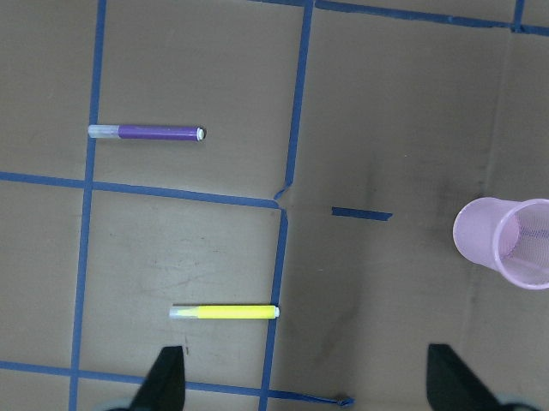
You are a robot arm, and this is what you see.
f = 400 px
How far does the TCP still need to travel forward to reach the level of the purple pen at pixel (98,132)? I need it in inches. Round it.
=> 12 inches more.
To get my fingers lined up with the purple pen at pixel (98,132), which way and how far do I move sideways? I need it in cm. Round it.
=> Just about 22 centimeters to the left.
